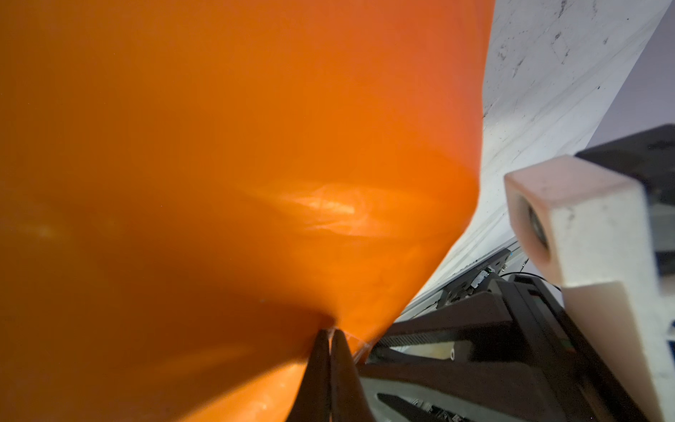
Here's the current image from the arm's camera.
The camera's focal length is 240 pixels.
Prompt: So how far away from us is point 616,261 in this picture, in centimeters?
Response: 6.3

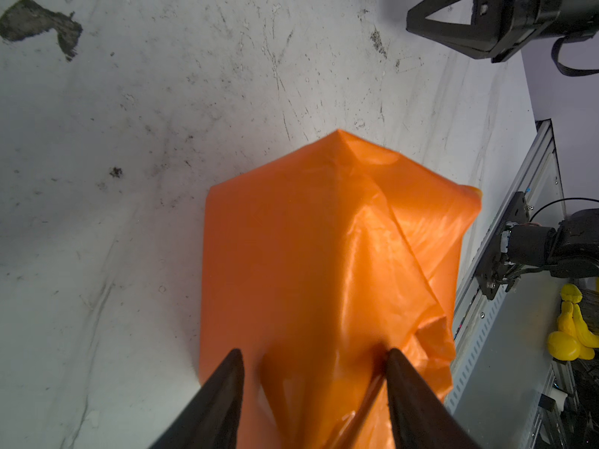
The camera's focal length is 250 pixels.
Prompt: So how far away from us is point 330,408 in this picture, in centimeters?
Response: 7.5

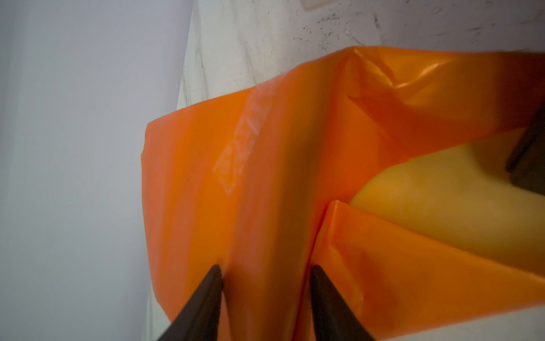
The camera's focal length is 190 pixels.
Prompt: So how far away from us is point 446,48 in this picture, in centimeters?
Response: 10.5

